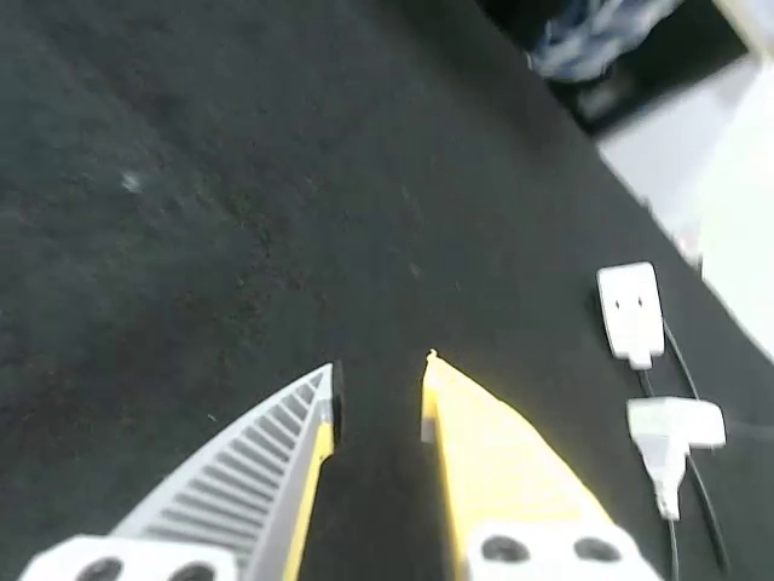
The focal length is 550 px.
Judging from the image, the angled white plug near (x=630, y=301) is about 59 mm long.
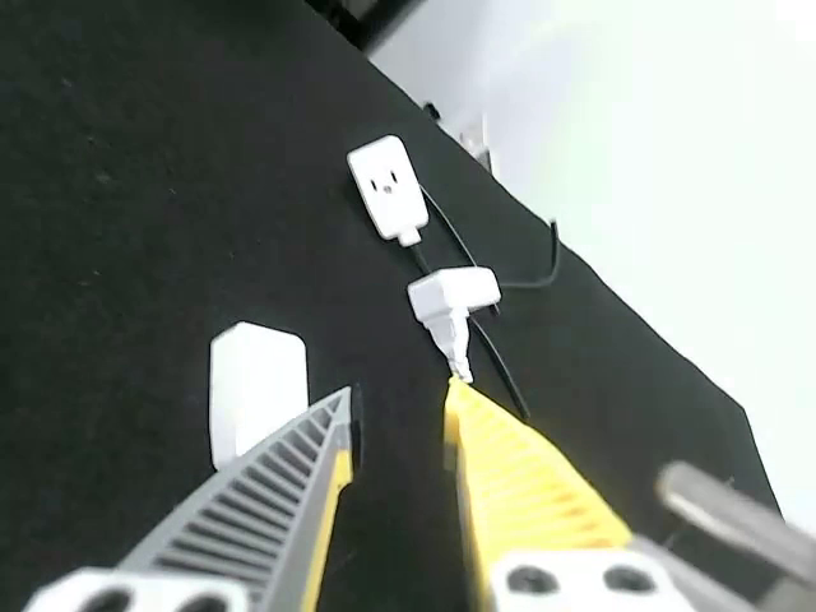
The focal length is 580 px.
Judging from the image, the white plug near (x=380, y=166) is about 58 mm long.
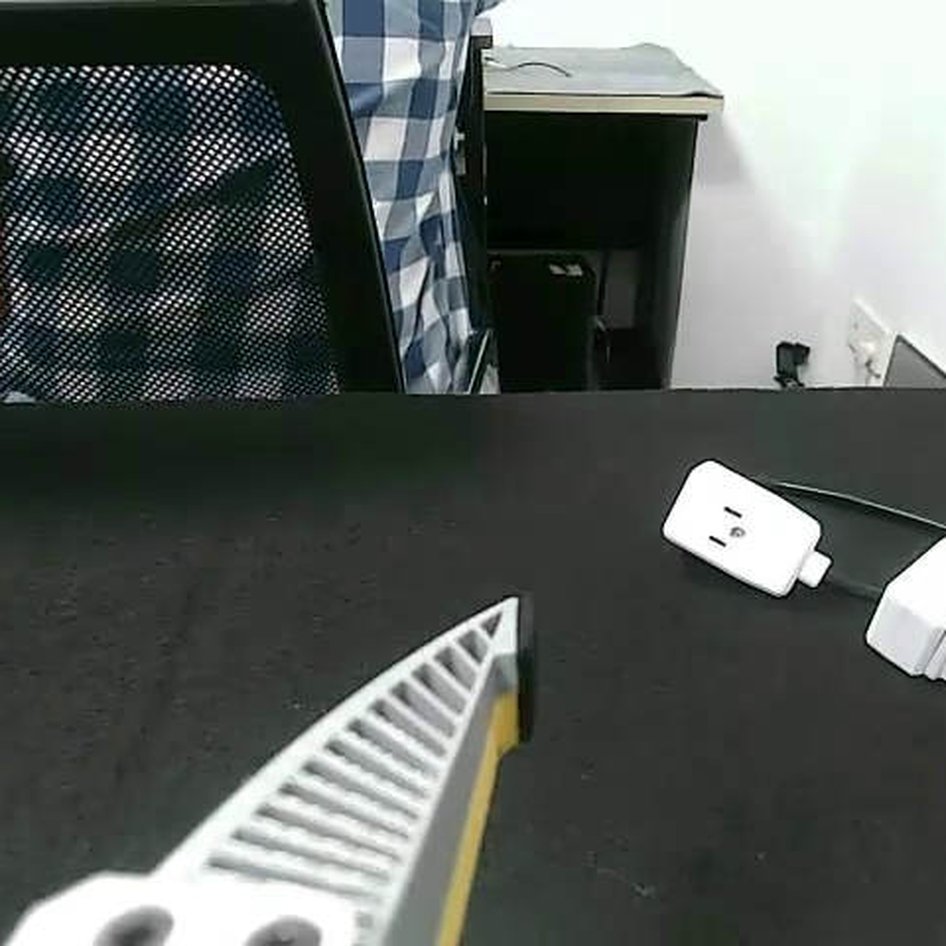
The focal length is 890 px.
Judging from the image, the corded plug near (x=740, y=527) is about 51 mm long.
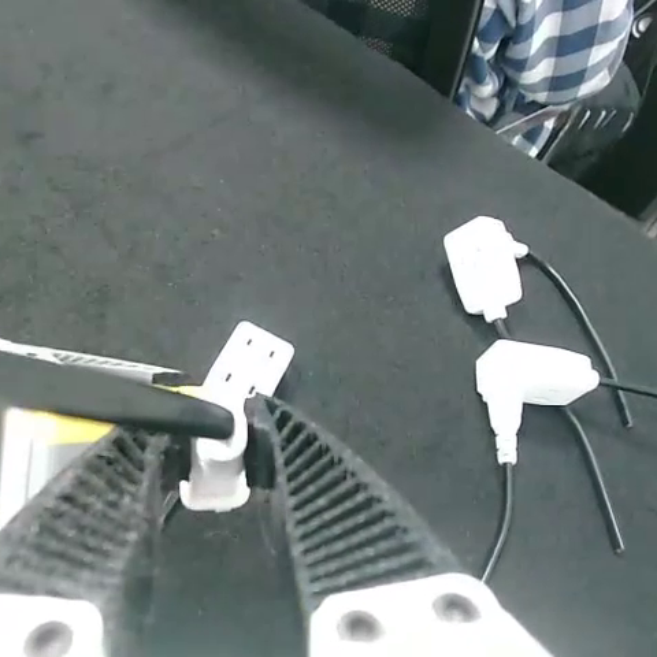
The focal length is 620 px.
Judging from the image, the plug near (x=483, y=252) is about 55 mm long.
